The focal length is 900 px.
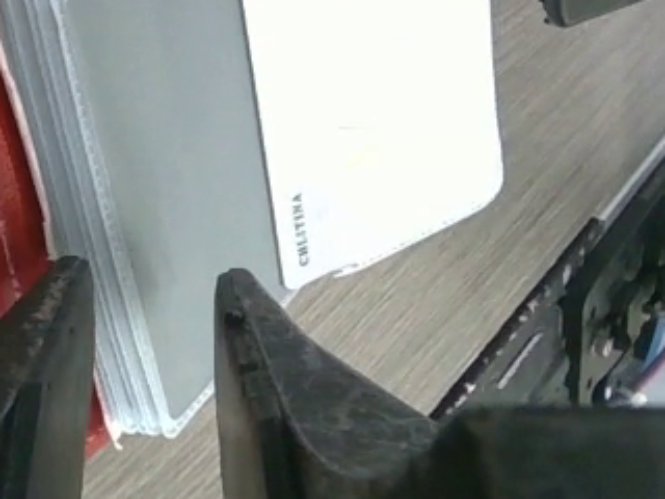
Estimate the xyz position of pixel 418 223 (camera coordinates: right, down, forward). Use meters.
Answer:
(0.019, -0.006, 0.213)

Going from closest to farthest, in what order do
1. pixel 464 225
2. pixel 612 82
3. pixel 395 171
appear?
pixel 395 171 → pixel 464 225 → pixel 612 82

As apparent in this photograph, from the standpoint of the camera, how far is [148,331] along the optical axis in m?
0.156

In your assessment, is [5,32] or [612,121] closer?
[5,32]

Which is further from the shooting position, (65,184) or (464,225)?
(464,225)

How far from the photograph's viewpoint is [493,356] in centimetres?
35.7

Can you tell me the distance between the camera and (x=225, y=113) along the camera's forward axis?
0.527 ft

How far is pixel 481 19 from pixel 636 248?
0.887 feet

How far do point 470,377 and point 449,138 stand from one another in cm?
15.8

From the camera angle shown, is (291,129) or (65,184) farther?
(291,129)

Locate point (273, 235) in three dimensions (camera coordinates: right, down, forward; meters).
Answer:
(-0.013, -0.003, 0.184)

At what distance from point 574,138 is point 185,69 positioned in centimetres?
24.9

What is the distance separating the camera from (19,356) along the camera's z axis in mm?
97

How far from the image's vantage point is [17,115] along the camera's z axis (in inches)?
5.12

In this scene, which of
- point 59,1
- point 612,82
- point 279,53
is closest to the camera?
point 59,1

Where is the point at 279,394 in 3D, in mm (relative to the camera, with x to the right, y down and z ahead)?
(-6, 14, 92)

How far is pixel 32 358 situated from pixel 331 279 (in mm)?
148

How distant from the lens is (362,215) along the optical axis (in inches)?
7.81

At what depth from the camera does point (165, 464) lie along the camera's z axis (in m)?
0.202

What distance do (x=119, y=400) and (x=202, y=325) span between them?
2.0cm

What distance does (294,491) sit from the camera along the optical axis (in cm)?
6.9

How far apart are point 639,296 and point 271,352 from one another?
37.7 centimetres

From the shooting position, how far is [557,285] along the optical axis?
1.300ft
